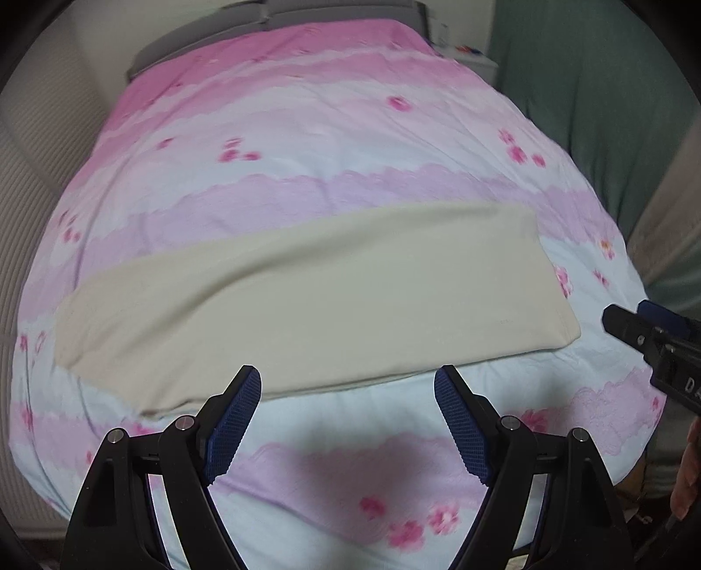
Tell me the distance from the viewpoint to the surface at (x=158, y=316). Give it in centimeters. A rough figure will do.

32 centimeters.

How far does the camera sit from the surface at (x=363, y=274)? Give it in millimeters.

330 millimeters.

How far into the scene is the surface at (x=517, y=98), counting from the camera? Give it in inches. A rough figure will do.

42 inches.

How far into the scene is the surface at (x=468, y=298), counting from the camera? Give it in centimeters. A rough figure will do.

32 centimeters.

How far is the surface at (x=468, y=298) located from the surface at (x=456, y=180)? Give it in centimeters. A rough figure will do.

20 centimeters.

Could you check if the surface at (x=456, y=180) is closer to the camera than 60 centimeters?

Yes.

